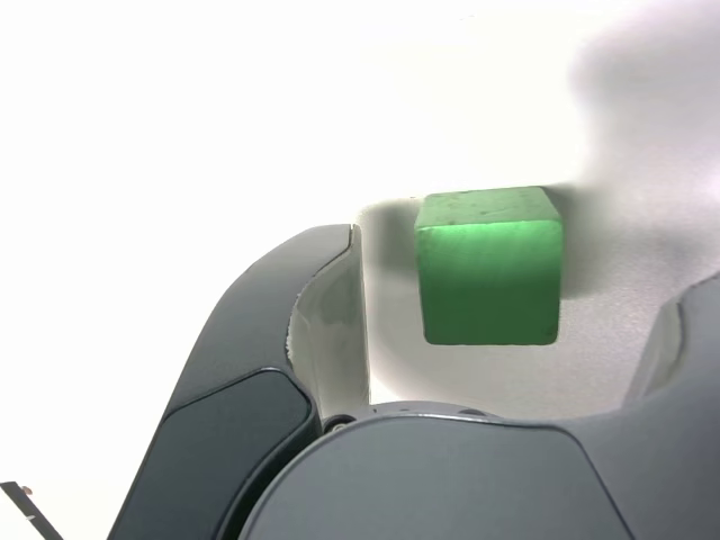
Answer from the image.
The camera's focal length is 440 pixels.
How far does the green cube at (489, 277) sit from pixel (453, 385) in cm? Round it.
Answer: ~9 centimeters
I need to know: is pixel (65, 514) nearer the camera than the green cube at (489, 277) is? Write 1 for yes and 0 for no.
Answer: 0
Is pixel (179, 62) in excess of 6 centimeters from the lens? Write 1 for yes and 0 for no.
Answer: 1
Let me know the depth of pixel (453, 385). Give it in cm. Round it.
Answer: ~19 centimeters
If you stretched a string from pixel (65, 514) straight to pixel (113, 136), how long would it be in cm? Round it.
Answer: ~29 centimeters
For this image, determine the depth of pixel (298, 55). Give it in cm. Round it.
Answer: ~15 centimeters
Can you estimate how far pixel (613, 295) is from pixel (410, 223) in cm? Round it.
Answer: ~8 centimeters
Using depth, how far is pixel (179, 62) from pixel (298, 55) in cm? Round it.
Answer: ~5 centimeters
